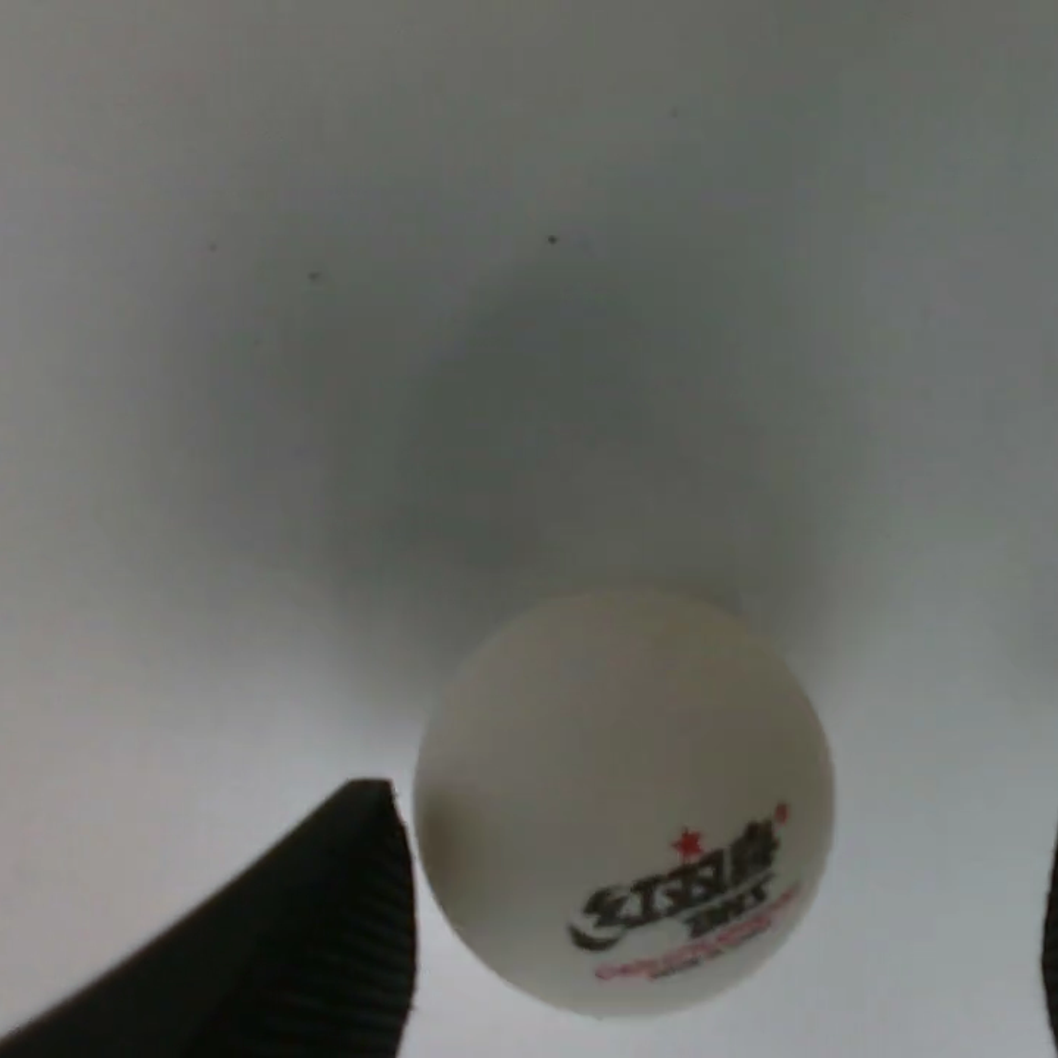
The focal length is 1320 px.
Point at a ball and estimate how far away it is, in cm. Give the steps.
Pixel: (625, 754)
Edges: (415, 804), (832, 804)
Apparent span = 832 - 415 = 417 px
True span ≈ 3.8 cm
Distance = focal length · true span / apparent span = 1320 · 3.8 / 417 = 12.0 cm
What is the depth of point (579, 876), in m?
0.110
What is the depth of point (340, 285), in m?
0.139
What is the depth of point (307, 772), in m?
0.148
